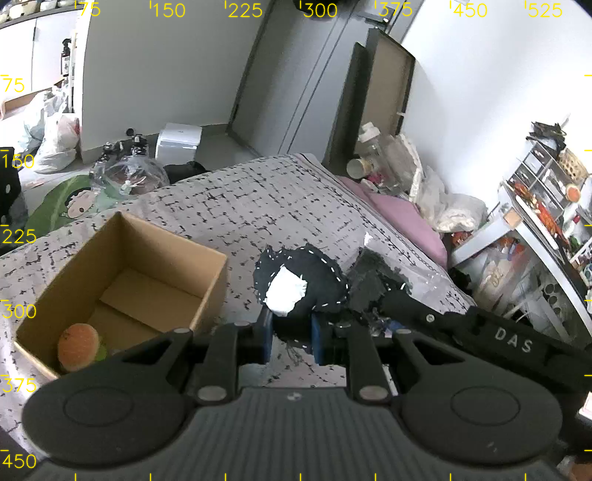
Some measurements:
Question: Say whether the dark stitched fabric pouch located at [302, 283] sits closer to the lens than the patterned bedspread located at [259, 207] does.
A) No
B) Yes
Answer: B

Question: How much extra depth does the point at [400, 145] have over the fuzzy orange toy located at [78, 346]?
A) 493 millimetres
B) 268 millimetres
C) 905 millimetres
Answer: A

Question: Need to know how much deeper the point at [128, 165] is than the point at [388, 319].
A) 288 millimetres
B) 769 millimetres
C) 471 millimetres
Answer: B

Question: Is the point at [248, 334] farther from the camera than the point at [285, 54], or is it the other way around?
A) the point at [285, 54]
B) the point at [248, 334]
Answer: A

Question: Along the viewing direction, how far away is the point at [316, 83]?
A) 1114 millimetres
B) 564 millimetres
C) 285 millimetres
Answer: A

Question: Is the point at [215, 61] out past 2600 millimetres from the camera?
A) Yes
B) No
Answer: B

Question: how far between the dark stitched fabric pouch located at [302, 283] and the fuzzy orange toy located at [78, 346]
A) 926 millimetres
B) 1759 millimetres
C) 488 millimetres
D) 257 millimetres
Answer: D

